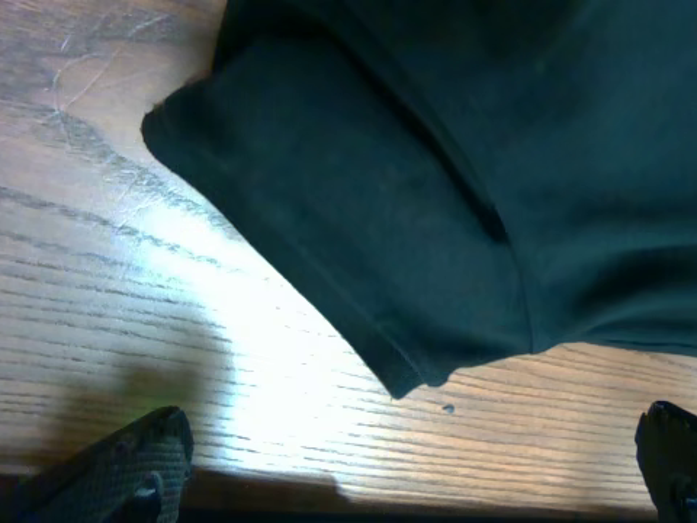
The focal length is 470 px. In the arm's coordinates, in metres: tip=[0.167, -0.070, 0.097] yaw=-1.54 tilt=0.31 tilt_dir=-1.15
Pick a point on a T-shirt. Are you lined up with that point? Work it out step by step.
T-shirt: pixel (523, 175)
Where the gripper would land: (340, 265)
Offset right in the image ≈ 0.079 m
Offset up in the image ≈ 0.033 m
Image right, in the arm's axes = (cos(yaw), sin(yaw)) = (cos(-1.54), sin(-1.54)) = (0.031, -1.000)
Image up, in the arm's axes = (-sin(yaw), cos(yaw)) = (1.000, 0.031)
Move = offset right × image right + offset up × image up = 0.079 × (0.031, -1.000) + 0.033 × (1.000, 0.031) = (0.035, -0.078) m
Goal = tip + move = (0.167, -0.070) + (0.035, -0.078) = (0.202, -0.148) m
Distance to move = √(0.035² + (-0.078)²) = 0.085 m
Lined up (within 0.02 m)? 0.085 ≥ 0.02, so no
